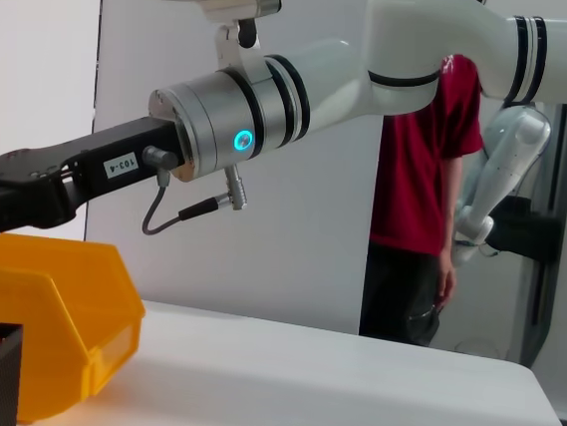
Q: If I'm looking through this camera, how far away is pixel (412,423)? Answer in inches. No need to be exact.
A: 21 in from the camera.
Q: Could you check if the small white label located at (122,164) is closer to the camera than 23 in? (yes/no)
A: yes
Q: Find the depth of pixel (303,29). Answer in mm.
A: 815 mm or so.
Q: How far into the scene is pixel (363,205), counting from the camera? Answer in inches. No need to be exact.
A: I'd say 33 in.
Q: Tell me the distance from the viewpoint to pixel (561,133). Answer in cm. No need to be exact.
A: It's 198 cm away.
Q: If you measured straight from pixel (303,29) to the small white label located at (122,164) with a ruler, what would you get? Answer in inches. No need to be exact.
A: Straight line: 20 in.
